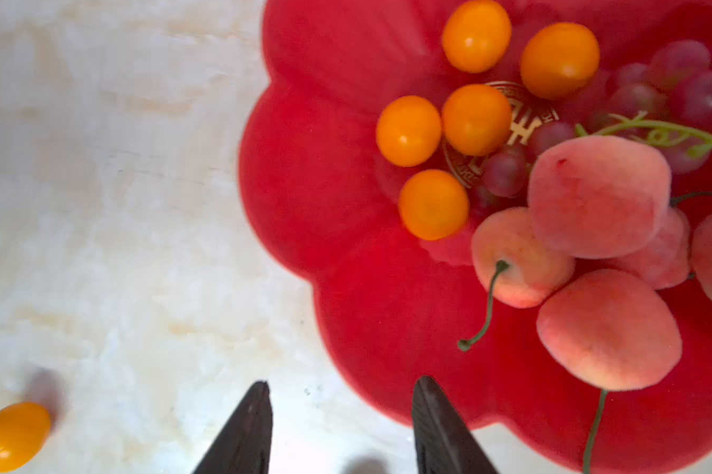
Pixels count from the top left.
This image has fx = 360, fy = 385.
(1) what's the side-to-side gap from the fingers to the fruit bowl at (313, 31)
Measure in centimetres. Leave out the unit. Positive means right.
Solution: -1.2
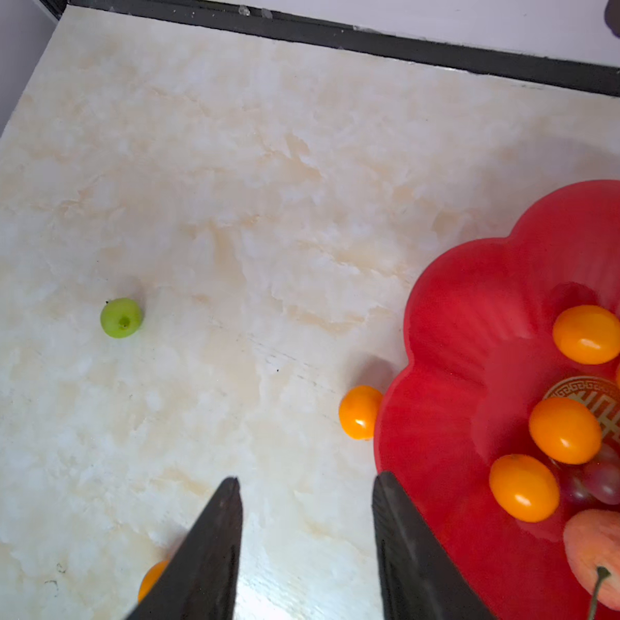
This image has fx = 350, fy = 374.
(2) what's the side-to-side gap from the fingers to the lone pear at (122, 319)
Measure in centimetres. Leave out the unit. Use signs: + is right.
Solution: -14.5
